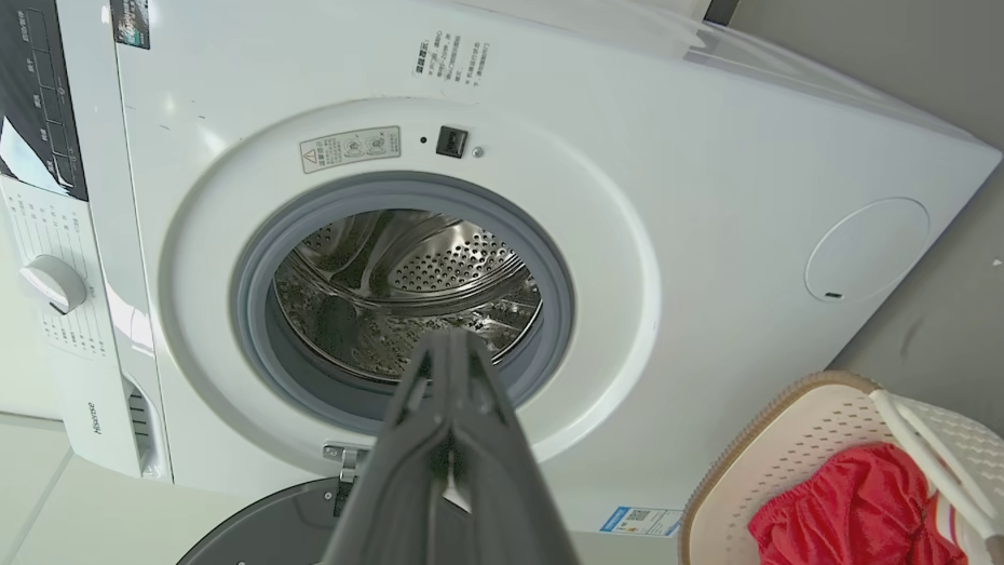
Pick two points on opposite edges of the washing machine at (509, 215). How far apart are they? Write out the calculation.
Physical size ≈ 84.5 cm
Edge pixels: (39, 328), (929, 116)
Apparent size = √((929 - 39)² + (328 - 116)²) = 915 px
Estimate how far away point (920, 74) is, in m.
0.543
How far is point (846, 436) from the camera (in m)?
0.496
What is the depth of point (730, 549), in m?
0.576
